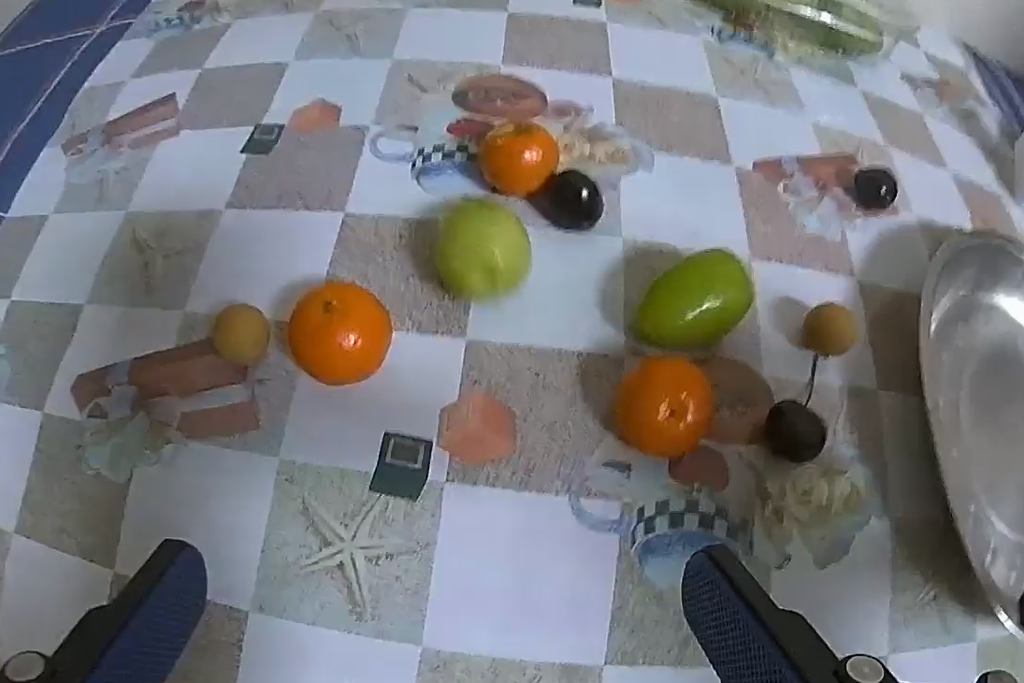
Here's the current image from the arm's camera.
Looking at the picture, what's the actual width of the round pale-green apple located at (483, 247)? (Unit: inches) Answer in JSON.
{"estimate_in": 1.6}
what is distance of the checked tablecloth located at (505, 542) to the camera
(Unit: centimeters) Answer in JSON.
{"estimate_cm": 20.4}
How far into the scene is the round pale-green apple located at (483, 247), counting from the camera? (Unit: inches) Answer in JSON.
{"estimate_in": 8.5}
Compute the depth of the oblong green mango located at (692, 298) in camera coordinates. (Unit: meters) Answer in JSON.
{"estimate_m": 0.207}
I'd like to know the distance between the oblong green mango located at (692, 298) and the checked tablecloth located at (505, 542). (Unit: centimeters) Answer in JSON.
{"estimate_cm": 11.7}
